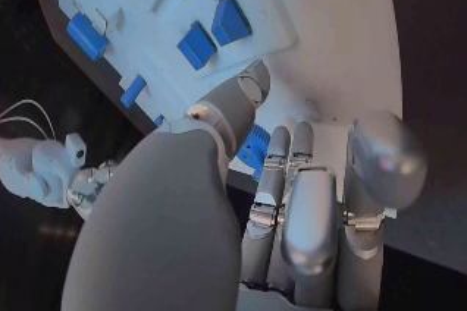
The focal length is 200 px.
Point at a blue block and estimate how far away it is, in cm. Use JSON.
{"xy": [229, 25], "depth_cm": 9.6}
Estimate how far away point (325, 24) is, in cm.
8.4
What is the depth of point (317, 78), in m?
0.11
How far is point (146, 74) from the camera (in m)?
0.24
